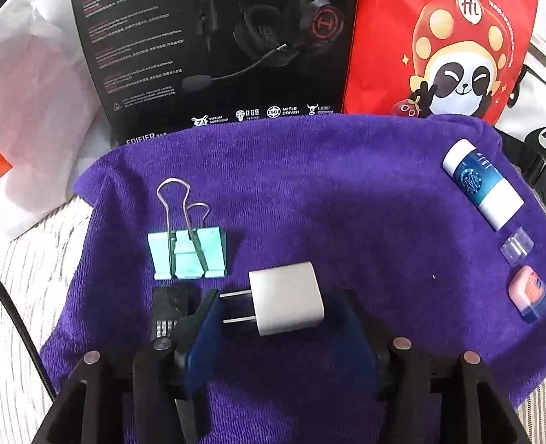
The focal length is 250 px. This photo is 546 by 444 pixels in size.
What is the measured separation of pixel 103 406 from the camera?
0.144 ft

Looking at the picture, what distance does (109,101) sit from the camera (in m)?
0.15

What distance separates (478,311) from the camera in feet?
0.36

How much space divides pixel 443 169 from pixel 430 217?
0.06 metres

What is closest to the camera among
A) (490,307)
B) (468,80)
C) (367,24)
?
(490,307)

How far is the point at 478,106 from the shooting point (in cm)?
18.8

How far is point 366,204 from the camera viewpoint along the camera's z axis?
158mm

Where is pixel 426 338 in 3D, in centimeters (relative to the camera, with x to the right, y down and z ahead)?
(8.3, 6.3, 10.6)

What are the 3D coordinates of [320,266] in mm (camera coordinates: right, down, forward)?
(26, 24, 134)

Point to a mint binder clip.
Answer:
(187,254)

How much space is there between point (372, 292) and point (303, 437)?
84 mm

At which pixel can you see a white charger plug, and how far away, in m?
(288, 298), 0.099 m

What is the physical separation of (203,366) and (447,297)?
136mm

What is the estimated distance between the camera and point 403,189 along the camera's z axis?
165mm

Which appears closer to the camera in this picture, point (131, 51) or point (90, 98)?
point (131, 51)

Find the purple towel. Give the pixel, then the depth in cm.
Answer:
(327, 192), 16.4 cm

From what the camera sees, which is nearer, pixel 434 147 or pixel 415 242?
pixel 415 242

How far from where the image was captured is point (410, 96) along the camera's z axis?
177 mm

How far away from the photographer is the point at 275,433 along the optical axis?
8.4cm

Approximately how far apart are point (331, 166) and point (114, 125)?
18.4 centimetres
